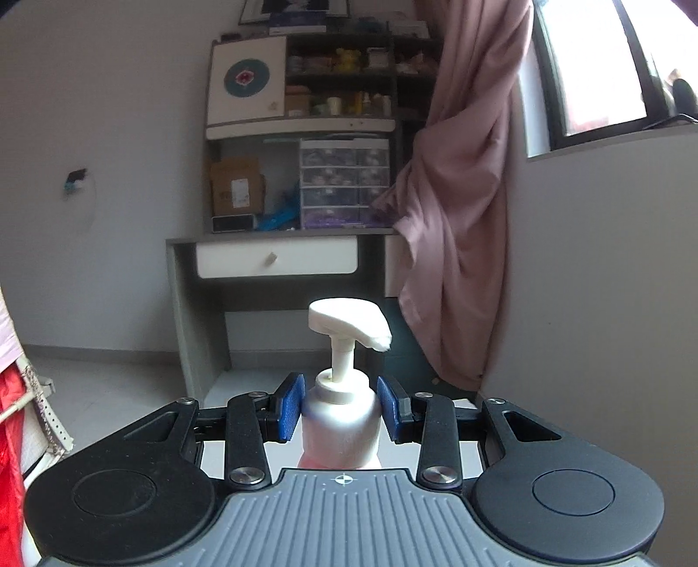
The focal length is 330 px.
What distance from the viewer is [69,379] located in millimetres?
1322

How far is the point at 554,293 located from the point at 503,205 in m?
0.46

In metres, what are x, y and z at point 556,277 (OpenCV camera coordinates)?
(0.629, -0.067, 0.860)

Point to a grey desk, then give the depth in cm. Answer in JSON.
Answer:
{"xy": [279, 262], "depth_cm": 128.0}

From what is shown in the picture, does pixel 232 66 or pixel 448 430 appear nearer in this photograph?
pixel 448 430

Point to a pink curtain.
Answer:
(463,196)

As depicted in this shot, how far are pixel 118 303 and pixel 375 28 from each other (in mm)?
2126

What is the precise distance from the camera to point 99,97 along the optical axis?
1292 millimetres

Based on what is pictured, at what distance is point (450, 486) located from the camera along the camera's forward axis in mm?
62

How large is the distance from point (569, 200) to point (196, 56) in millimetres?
1922

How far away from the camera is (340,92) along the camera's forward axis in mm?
1587

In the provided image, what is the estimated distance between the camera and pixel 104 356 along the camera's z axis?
5.219 ft

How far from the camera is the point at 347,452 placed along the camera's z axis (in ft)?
0.34

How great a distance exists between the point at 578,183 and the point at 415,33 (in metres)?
1.43

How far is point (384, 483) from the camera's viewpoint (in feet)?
0.21

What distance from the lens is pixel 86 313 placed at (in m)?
1.55

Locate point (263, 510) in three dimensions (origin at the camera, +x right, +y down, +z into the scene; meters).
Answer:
(-0.017, 0.043, 0.058)

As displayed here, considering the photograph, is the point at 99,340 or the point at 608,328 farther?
the point at 99,340

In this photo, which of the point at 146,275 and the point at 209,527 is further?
the point at 146,275
